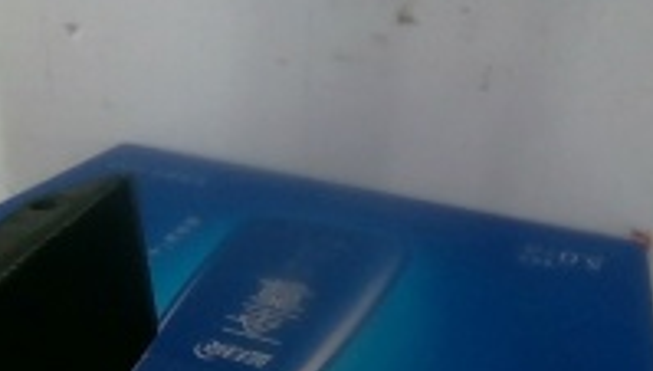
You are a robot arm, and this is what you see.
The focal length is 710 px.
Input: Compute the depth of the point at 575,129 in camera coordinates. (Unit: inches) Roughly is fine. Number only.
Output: 11
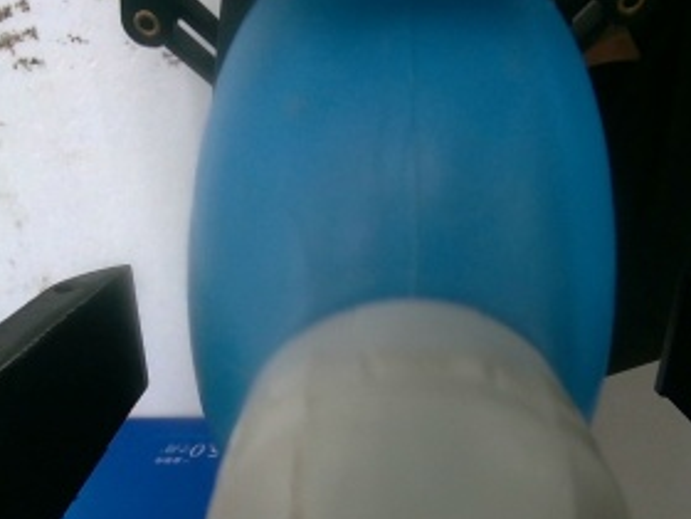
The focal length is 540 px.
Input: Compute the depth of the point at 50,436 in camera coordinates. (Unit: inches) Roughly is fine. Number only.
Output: 3
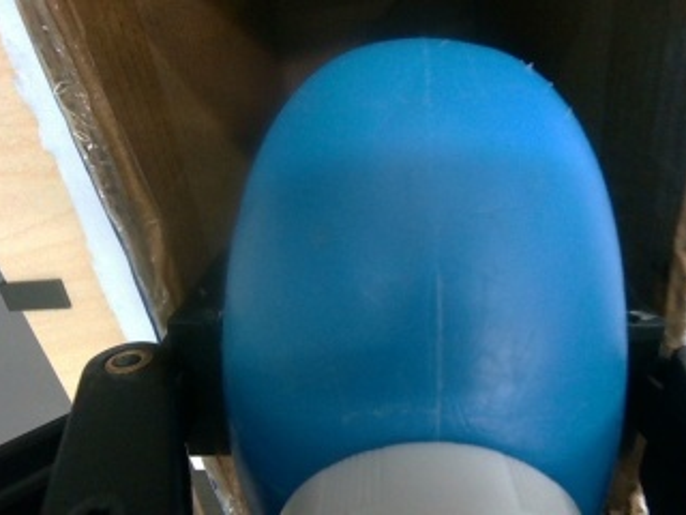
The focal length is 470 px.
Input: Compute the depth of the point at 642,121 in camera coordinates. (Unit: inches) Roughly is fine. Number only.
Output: 3
